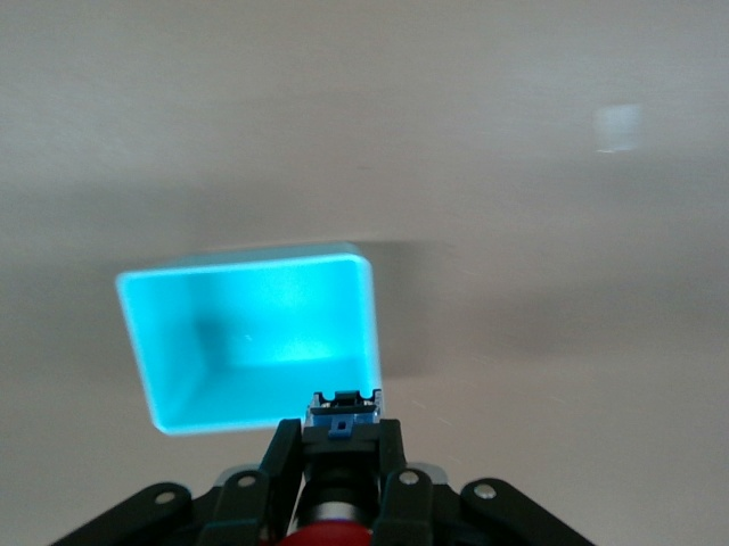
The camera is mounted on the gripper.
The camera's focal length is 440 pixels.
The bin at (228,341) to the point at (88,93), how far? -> 7.6 in
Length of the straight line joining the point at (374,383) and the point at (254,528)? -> Approximately 9.3 in.
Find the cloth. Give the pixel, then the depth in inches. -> I can't tell, because I don't see any cloth.
